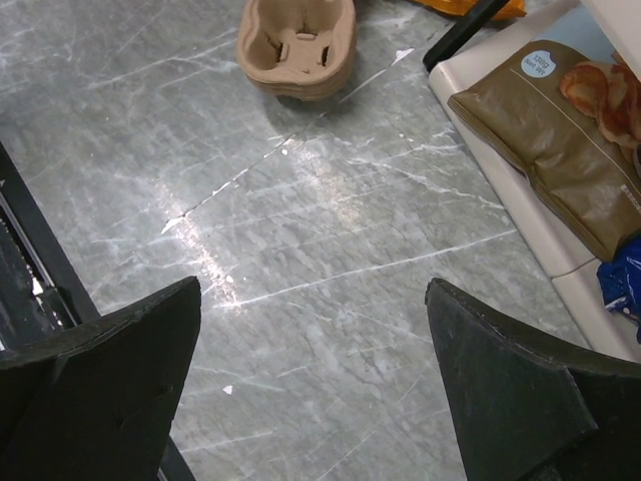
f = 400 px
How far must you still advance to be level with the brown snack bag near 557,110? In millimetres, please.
208 millimetres more.

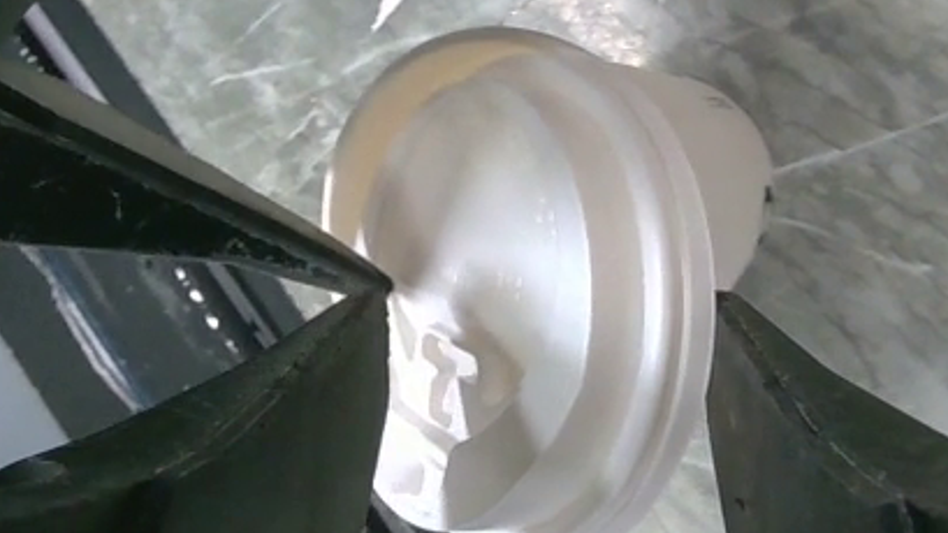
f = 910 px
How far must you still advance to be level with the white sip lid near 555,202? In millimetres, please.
7 millimetres more.

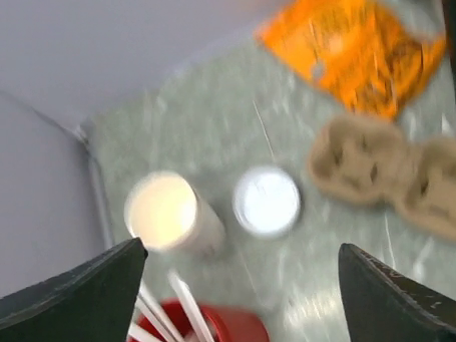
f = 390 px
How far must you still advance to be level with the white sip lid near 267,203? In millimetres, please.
260 millimetres more.

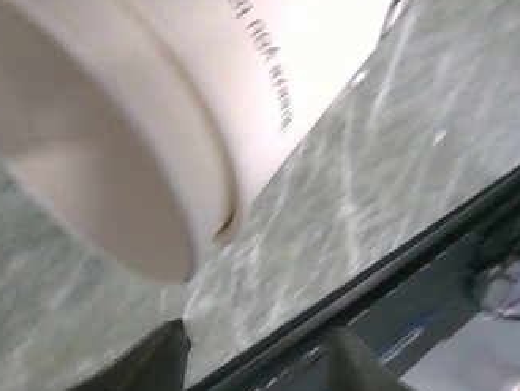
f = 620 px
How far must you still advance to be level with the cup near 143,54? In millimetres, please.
26 millimetres more.

